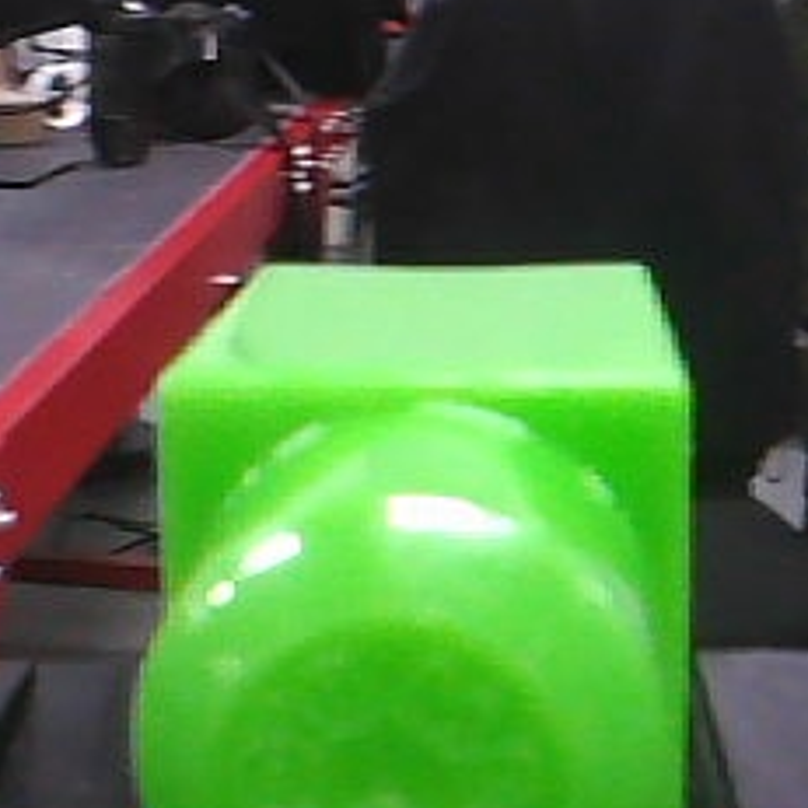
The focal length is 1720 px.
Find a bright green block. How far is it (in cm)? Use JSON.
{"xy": [410, 732], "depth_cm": 8.2}
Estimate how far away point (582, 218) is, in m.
2.124
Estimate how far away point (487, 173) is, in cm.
211.8
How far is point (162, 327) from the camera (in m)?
1.554
